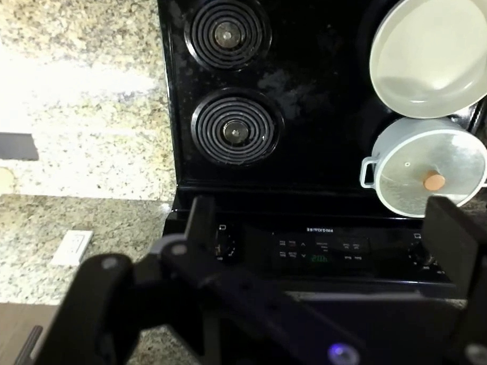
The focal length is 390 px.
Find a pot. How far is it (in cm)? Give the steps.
Pixel: (429, 161)
Opposite edges: (382, 131), (467, 202)
Size in the image = sqrt((467 - 382)^2 + (202 - 131)^2) = 111 px
Actual size ≈ 25.8 cm
Depth = focal length * actual size / size in the image = 390 * 25.8 / 111 = 90.6 cm
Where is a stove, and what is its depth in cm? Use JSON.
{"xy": [279, 113], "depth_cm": 93.0}
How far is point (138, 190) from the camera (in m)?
1.161
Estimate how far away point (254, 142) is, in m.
0.981
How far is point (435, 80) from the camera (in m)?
0.847
